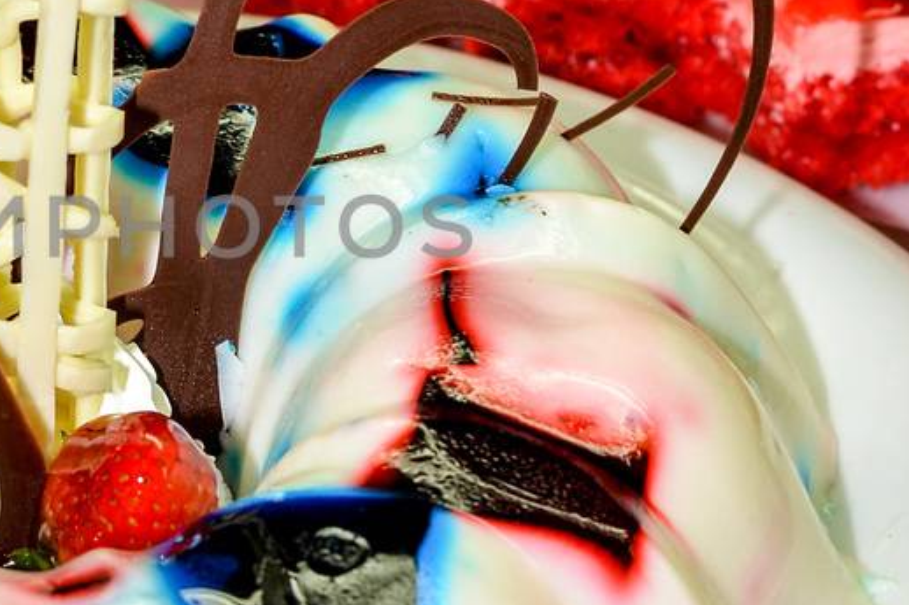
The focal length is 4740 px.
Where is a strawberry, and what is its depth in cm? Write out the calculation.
Position in the image: (127, 484)
Edges: (42, 512), (209, 456)
Size in the image = √((209 - 42)² + (512 - 456)²) = 176 px
Real size ≈ 2.6 cm
Depth = focal length · real size / size in the image = 4740 · 2.6 / 176 = 70.0 cm
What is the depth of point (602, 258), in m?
0.719
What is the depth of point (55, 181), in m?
0.689
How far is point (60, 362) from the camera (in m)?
0.714
